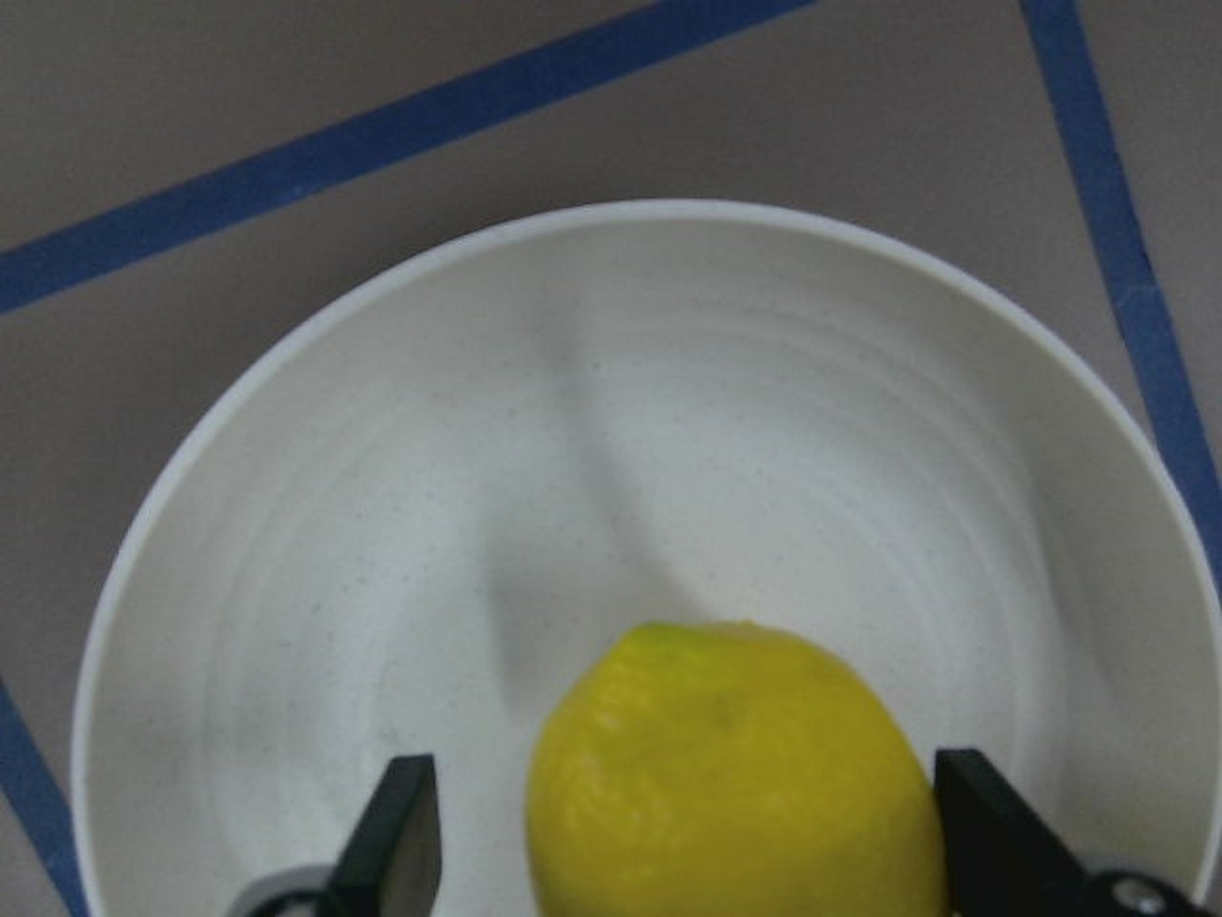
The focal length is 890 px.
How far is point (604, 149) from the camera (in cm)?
16.0
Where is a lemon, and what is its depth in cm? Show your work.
Location: (722, 774)
Opposite edges: (531, 769), (921, 769)
Size in pixels = 921 - 531 = 390 px
Physical size ~ 6.5 cm
Distance from the camera = focal length * physical size / size in pixels = 890 * 6.5 / 390 = 14.8 cm
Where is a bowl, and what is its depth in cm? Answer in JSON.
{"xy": [583, 425], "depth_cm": 16.3}
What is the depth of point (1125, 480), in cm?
15.0
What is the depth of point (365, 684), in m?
0.17
